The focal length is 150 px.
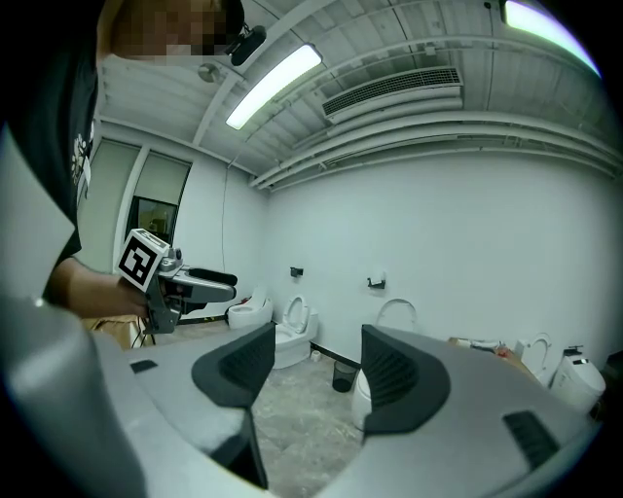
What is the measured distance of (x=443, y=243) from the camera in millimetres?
1113

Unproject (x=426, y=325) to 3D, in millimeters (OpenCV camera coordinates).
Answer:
(1103, 693, 1119)

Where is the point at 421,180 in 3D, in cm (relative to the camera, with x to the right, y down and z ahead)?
(117.2, -78.3, 126.0)

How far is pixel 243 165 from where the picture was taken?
226.8cm

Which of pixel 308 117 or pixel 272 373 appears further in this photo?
pixel 308 117

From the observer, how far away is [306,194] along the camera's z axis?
229.1cm

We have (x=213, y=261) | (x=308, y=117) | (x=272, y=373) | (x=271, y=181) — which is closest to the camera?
(x=272, y=373)

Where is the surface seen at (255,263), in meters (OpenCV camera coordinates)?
(-1.128, 0.192, 2.807)

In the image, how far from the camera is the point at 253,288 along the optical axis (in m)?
2.775

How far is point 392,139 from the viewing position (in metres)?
1.179

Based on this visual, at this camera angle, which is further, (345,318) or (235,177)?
(235,177)

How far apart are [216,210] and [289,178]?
55.89 inches

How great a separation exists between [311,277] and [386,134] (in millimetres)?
1958

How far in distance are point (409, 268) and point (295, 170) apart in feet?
6.585

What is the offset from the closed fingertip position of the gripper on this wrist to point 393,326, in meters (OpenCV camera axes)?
(0.736, 0.600, 1.032)

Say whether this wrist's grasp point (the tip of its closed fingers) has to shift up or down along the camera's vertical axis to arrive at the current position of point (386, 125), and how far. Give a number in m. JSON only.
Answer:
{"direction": "up", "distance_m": 1.271}

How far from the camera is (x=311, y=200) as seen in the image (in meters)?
2.194

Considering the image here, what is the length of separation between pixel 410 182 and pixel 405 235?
0.611 m

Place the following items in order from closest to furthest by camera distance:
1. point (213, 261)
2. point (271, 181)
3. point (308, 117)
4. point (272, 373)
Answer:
point (272, 373), point (308, 117), point (213, 261), point (271, 181)

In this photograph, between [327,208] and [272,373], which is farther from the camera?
[327,208]

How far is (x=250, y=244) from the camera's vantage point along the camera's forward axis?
2.721 metres

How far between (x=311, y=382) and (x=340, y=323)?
75.3cm

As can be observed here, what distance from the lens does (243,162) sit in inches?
88.99

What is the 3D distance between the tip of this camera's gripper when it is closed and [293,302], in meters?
1.786

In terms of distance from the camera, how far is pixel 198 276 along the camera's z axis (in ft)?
0.778

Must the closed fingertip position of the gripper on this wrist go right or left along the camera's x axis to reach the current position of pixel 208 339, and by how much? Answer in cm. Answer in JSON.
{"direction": "left", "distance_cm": 4.8}

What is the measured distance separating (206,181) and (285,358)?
287.0 centimetres
